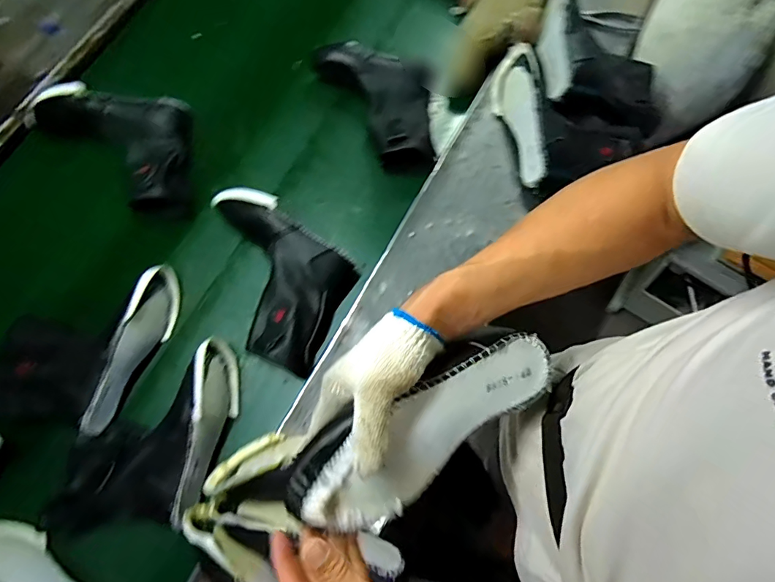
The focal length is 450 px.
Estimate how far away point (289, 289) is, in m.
0.772
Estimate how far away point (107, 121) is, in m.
0.814
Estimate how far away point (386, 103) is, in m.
0.878
